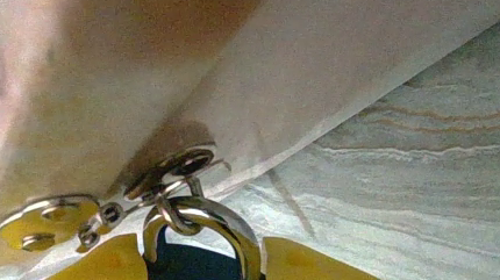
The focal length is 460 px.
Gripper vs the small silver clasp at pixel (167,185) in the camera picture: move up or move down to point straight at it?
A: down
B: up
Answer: B
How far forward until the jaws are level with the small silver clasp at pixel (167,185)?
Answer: 6 mm
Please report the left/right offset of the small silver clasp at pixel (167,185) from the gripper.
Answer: 8 mm left
